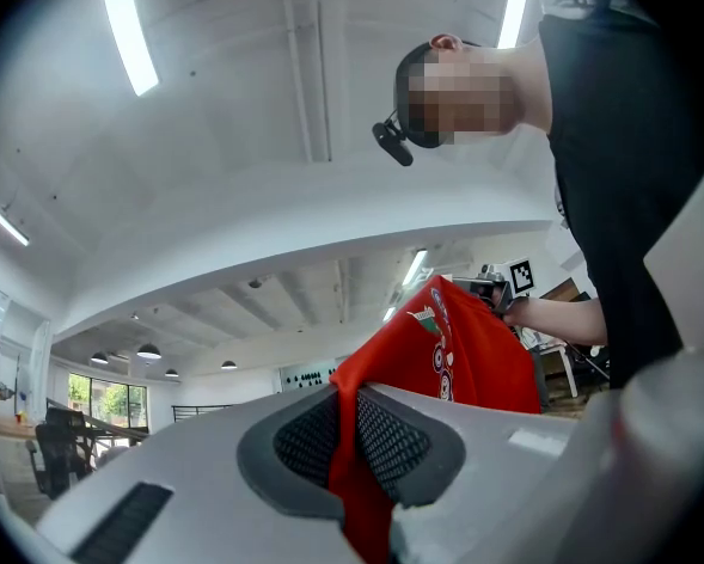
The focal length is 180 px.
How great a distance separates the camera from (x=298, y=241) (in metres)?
1.312

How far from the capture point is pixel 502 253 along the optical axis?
288.0 cm

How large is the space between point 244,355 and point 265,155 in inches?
262.79

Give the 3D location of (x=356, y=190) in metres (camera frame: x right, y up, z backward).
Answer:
(0.049, 0.879, -1.654)

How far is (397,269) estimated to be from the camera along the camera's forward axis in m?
4.571

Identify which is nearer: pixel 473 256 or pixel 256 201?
pixel 256 201

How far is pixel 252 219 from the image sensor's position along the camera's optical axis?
4.865 feet

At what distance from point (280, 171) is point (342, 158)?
755 mm

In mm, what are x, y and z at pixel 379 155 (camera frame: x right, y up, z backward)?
(348, 1571, -2020)

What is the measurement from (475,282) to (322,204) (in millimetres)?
1485

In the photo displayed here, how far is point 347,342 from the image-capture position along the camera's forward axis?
6.749 metres

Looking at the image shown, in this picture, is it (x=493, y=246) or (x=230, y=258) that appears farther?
(x=493, y=246)

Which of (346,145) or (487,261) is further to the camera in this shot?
(487,261)

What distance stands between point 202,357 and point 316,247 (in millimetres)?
7903

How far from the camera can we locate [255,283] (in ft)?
8.795

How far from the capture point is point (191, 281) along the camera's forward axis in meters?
1.182

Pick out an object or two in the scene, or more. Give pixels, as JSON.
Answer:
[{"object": "red shirt", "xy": [469, 354]}]

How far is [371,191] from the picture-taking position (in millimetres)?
1648
